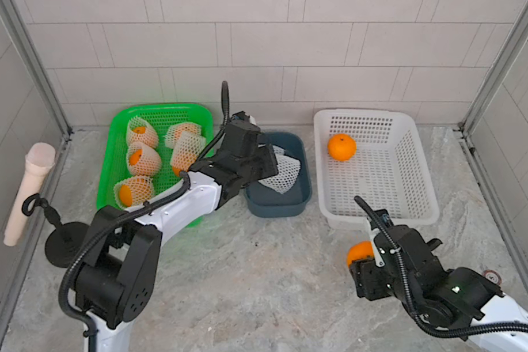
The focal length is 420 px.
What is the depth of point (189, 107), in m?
1.124
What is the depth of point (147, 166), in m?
1.059
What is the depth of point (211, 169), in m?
0.722
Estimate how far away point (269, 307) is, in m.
0.893
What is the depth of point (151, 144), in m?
1.122
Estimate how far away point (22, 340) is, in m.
0.842
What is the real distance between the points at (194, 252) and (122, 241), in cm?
42.4
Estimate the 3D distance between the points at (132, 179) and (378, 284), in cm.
59.9
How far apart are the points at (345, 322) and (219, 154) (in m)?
0.440
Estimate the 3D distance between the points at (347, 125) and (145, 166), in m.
0.543
